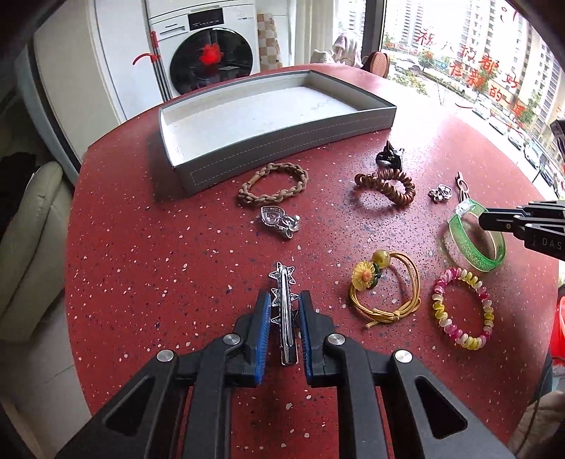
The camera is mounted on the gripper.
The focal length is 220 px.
(1) Depth of the red speckled table at [159, 264] minus depth of the silver star hair clip at [282, 279]?
A. 2.1 centimeters
B. 4.4 centimeters
C. 0.5 centimeters
D. 1.0 centimeters
Solution: A.
(2) closer one? the grey tray at [282, 138] / the surface at [384, 271]
A. the grey tray at [282, 138]
B. the surface at [384, 271]
Solution: B.
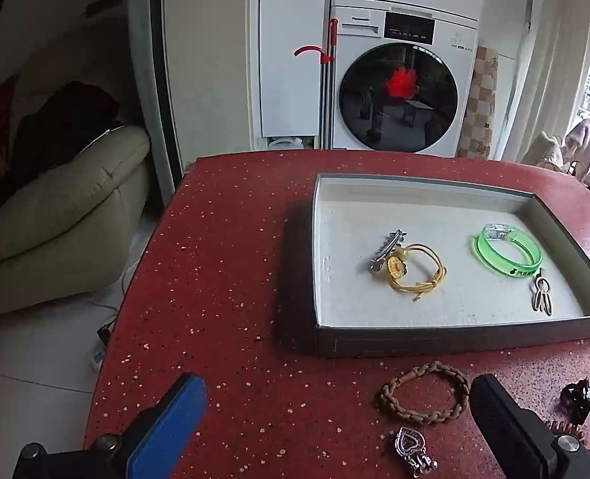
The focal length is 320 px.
(3) Depth of the surface at [277, 44] minus depth of the surface at [174, 105]?
A. 14.8 centimeters
B. 24.8 centimeters
Solution: A.
(4) closer one? the surface at [491, 44] / the surface at [130, 419]
A. the surface at [491, 44]
B. the surface at [130, 419]
Solution: B.
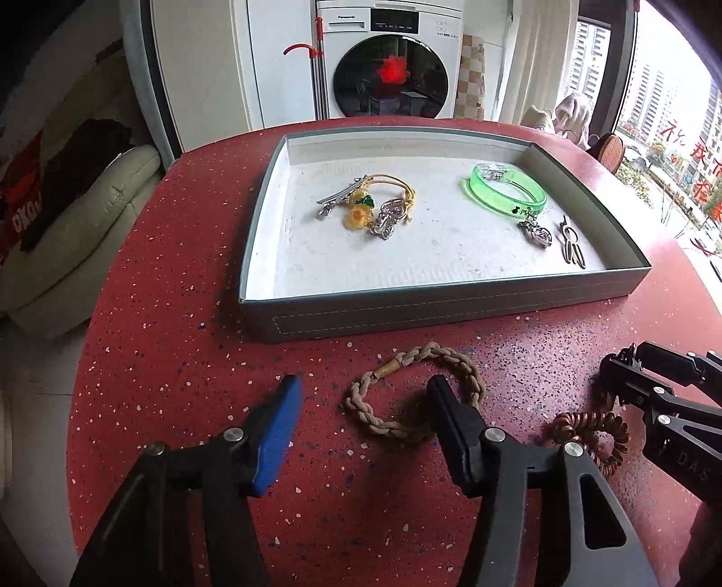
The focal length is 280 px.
(5) Depth of the surface at [127, 287] minus depth of the surface at [396, 318]?
A. 1.8 centimeters
B. 3.9 centimeters
Solution: B.
(6) closer one? the surface at [470, 83] / the grey tray at [451, 312]
A. the surface at [470, 83]
B. the grey tray at [451, 312]
Solution: B.
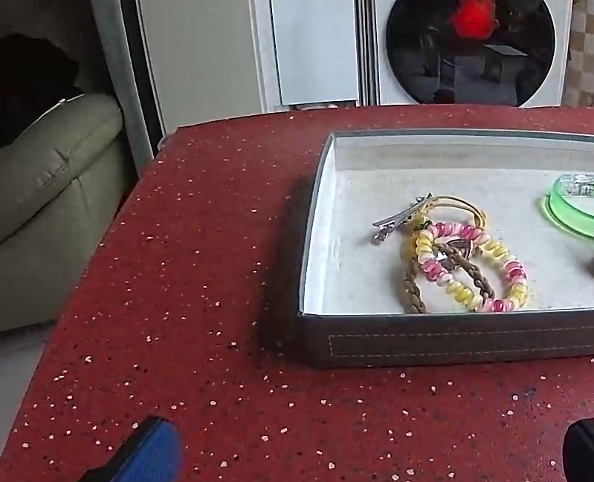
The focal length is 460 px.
(7) closer one? the shallow grey tray at [543, 338] / the washing machine at [468, 10]
A. the shallow grey tray
B. the washing machine
Solution: A.
